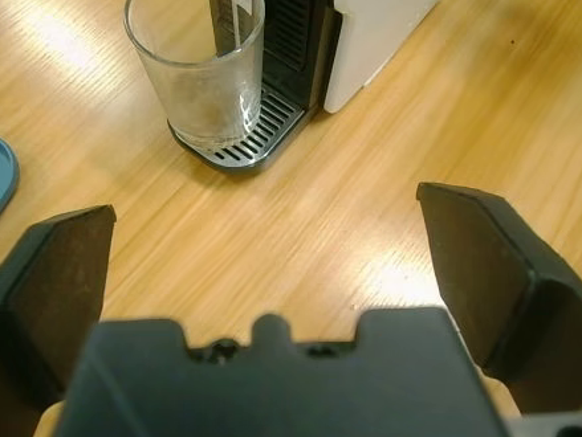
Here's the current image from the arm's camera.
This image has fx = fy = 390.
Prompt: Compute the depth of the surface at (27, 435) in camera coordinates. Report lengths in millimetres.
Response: Looks like 75 millimetres.

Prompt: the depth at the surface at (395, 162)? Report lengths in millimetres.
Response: 305 millimetres.

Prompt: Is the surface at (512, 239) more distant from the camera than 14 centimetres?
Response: No

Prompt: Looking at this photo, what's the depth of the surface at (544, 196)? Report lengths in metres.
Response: Somewhere near 0.302 metres.

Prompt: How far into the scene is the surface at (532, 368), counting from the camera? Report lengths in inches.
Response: The surface at (532, 368) sits about 3.2 inches away.

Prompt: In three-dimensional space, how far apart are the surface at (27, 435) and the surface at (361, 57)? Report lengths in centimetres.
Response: Close to 27.3 centimetres.

